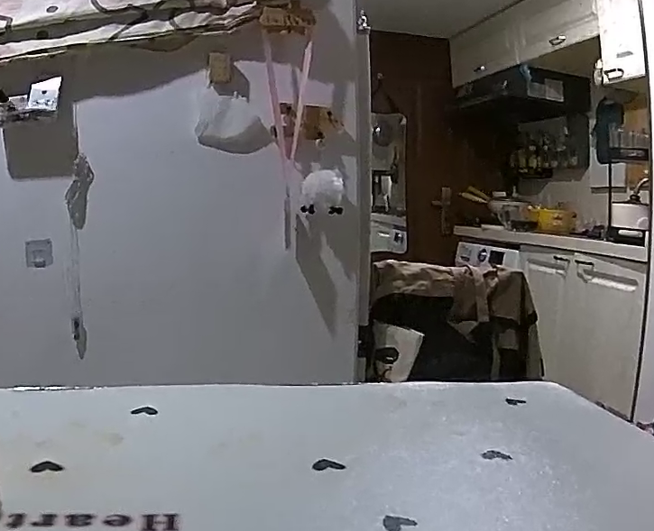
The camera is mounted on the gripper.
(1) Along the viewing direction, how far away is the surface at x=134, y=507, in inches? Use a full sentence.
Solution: In camera coordinates, the surface at x=134, y=507 has a depth of 17.1 inches.
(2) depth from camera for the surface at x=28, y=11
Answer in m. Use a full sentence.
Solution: From the viewpoint of this photo, the surface at x=28, y=11 is 1.195 metres away.
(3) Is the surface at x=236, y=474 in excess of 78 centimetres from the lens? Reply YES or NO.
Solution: NO
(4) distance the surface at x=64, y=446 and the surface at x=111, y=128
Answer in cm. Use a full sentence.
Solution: The direct distance between the surface at x=64, y=446 and the surface at x=111, y=128 works out to 89.1 centimetres.
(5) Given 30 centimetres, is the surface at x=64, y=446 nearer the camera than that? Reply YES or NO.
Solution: NO
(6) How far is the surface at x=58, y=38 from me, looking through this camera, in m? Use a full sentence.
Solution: The surface at x=58, y=38 appears at a camera distance of 1.216 metres.
